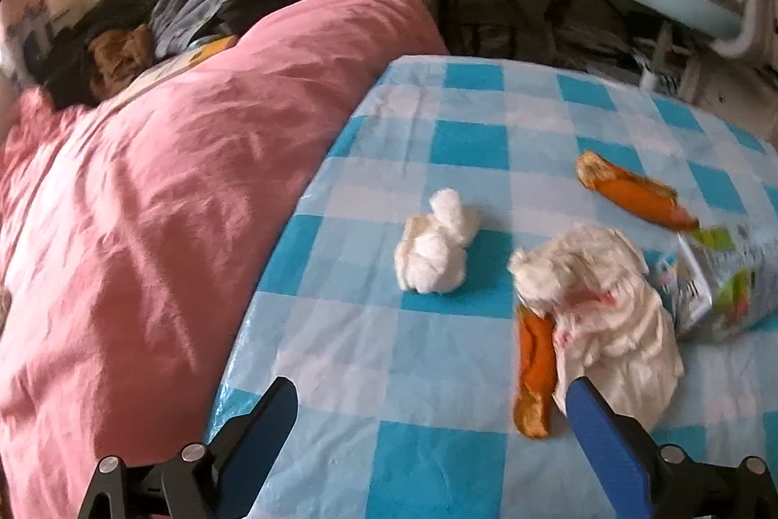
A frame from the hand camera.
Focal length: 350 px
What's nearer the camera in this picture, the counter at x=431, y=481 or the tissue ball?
The counter.
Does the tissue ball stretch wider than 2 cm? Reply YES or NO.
YES.
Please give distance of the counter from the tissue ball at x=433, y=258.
Roughly 10.2 cm.
